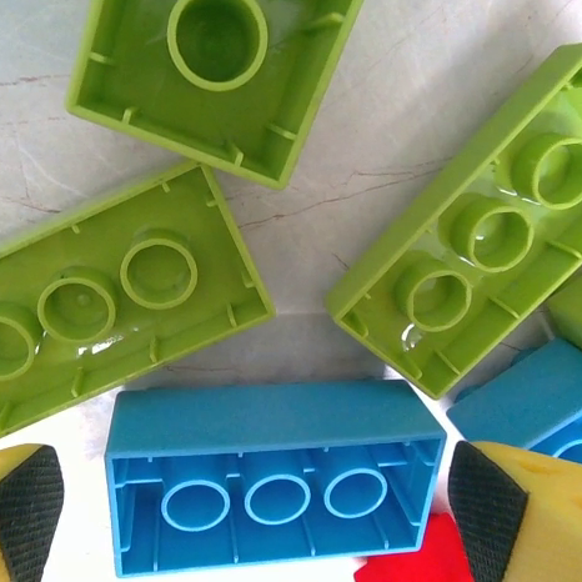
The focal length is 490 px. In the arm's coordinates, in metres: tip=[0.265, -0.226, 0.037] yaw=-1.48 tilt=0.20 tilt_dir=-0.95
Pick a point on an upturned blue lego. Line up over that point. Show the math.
Upturned blue lego: pixel (274, 476)
Where the gripper would land: (255, 469)
Offset right in the picture ≈ 0.003 m
Offset up in the picture ≈ 0.000 m
Picture right, in the arm's axes = (cos(yaw), sin(yaw)) = (cos(-1.48), sin(-1.48)) = (0.091, -0.996)
Picture up, in the arm's axes = (-sin(yaw), cos(yaw)) = (0.996, 0.091)
Move = offset right · picture right + offset up · picture up = 0.003 · (0.091, -0.996) + 0.000 · (0.996, 0.091) = (0.000, -0.003) m
Target = tip + move = (0.265, -0.226) + (0.000, -0.003) = (0.265, -0.229) m
Length of the move = √(0.000² + (-0.003)²) = 0.003 m
Lined up before the move (within 0.02 m)? 0.003 < 0.02, so yes
